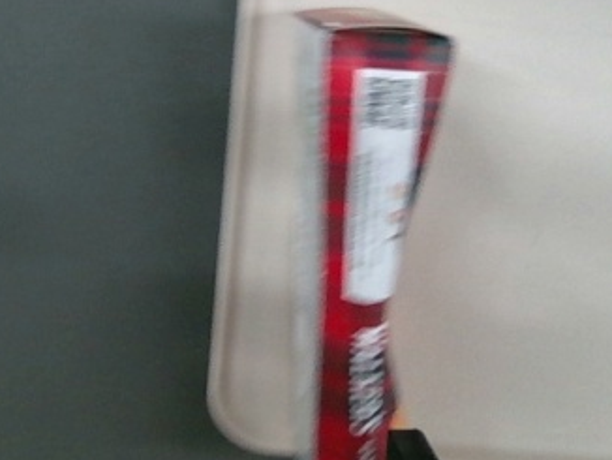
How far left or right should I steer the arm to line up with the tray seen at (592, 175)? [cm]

18.1 centimetres right

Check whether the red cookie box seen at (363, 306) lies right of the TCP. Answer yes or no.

yes

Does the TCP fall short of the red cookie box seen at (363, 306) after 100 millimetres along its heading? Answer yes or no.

no

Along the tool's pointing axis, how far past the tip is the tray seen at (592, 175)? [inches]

6.8 inches

